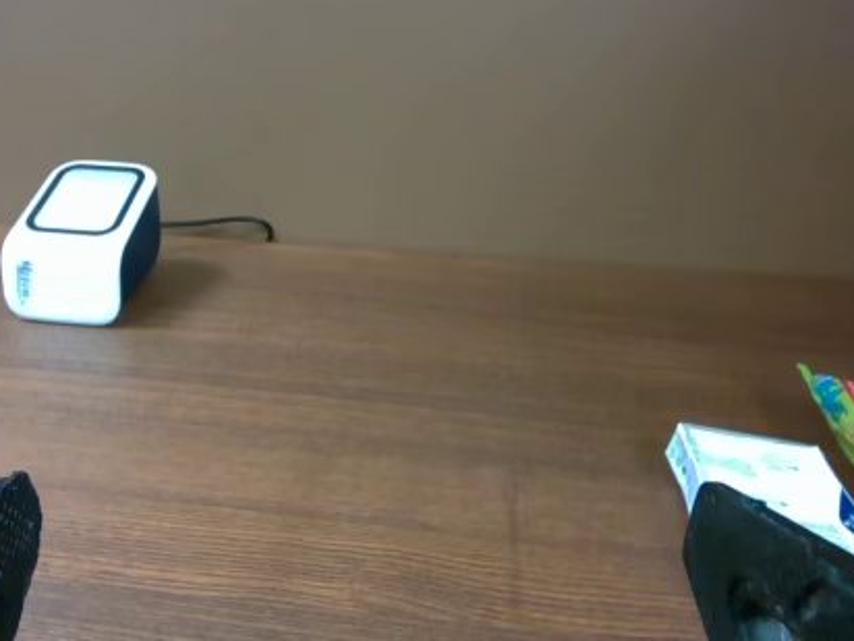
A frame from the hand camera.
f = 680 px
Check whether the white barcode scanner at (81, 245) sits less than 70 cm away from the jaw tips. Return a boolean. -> true
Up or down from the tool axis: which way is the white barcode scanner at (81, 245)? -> down
